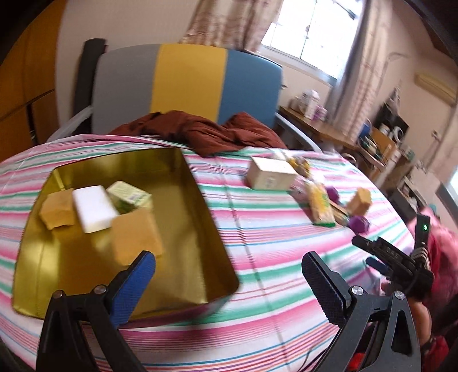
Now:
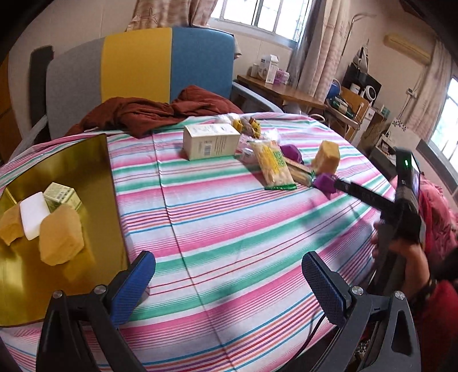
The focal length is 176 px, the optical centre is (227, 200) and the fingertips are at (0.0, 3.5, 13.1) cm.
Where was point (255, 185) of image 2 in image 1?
[305, 220]
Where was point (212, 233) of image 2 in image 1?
[277, 255]
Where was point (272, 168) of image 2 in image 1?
[319, 208]
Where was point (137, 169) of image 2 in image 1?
[209, 188]
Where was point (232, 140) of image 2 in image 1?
[290, 178]
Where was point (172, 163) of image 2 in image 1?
[239, 189]
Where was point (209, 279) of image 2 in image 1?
[275, 291]
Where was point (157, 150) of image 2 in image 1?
[224, 173]
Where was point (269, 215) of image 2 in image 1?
[316, 246]
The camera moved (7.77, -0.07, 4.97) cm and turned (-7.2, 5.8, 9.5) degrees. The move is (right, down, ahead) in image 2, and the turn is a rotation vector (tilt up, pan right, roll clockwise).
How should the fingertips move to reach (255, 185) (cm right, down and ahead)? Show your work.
In image 1: (305, 220)
Lens distortion: too large to triangulate
Estimated depth ≈ 29.6 cm
Right of the camera = (x − centre x) × depth / focal length = (255 − 227) × 29.6 / 176 = 4.7 cm
Down from the camera = (y − centre y) × depth / focal length = (185 − 200) × 29.6 / 176 = -2.5 cm
From the fingertips = (right, down, depth) − fingertips = (4.7, -2.5, 29.6) − (0.0, 3.5, 13.1) = (4.7, -6.0, 16.5) cm
Between the fingers? no
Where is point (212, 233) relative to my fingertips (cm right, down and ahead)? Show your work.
In image 1: (277, 255)
Lens distortion: too large to triangulate
Estimated depth ≈ 21.4 cm
Right of the camera = (x − centre x) × depth / focal length = (212 − 227) × 21.4 / 176 = -1.8 cm
Down from the camera = (y − centre y) × depth / focal length = (233 − 200) × 21.4 / 176 = 4.0 cm
From the fingertips = (right, down, depth) − fingertips = (-1.8, 4.0, 21.4) − (0.0, 3.5, 13.1) = (-1.8, 0.5, 8.3) cm
Between the fingers? no
